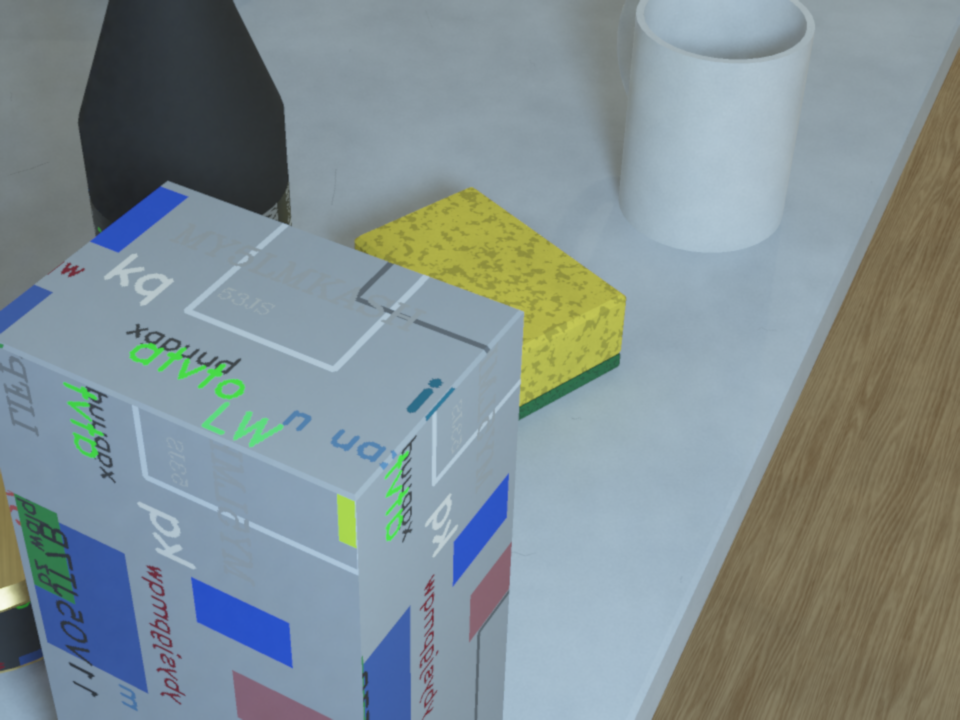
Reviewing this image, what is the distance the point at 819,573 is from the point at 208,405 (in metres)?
1.37

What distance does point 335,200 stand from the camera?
2.263 ft

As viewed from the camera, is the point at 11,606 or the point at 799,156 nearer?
the point at 11,606

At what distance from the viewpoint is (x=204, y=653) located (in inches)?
14.79

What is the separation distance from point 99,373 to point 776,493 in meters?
1.43

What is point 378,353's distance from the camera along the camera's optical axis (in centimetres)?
34.6

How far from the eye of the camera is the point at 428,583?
36.4cm

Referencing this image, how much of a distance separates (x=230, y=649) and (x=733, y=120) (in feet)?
1.11

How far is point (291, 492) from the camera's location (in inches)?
12.71

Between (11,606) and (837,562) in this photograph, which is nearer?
(11,606)

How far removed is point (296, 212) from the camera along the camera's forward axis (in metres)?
0.68

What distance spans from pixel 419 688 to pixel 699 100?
0.31 m

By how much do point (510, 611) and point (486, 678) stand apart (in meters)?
0.09

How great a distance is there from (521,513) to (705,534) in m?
0.06

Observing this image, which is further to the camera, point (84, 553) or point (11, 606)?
point (11, 606)

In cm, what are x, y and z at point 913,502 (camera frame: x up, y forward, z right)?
(-14.8, 170.8, 45.2)

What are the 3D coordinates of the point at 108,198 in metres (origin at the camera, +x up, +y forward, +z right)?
(0.047, 0.473, -0.107)

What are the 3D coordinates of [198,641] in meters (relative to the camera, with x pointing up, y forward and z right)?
(-0.064, 0.374, -0.064)

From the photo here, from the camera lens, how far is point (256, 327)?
35.2 centimetres

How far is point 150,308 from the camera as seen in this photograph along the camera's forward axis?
356 millimetres

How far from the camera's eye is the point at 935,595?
1.61 meters

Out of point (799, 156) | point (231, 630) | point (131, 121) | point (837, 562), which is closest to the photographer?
point (231, 630)

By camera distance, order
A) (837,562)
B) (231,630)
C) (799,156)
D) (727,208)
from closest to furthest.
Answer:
(231,630) < (727,208) < (799,156) < (837,562)
